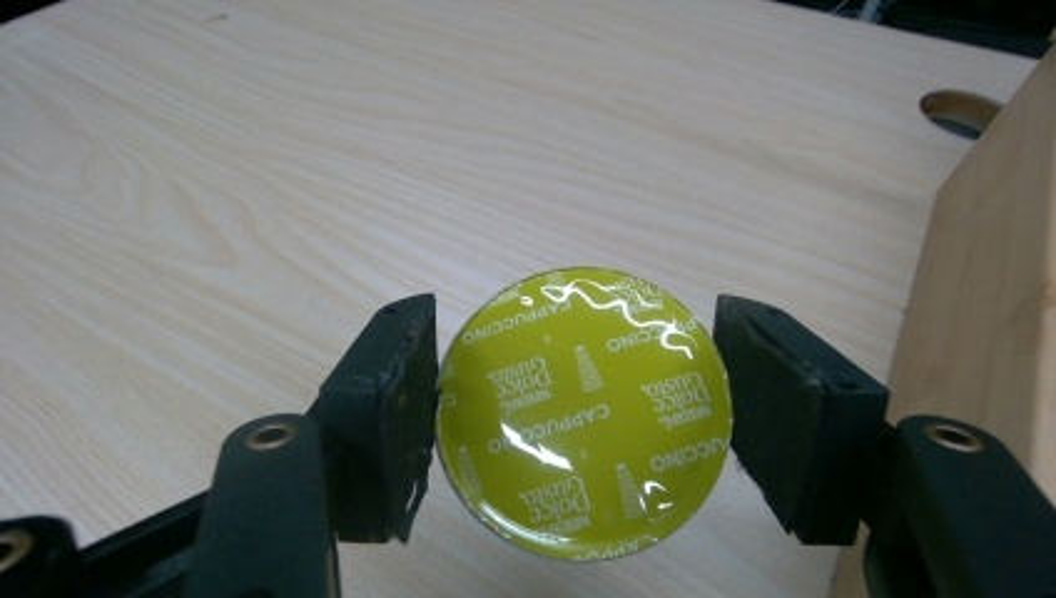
The physical width of the yellow coffee capsule at [584, 417] comes out to 44 millimeters.
The depth of the yellow coffee capsule at [584, 417] is 80 millimeters.
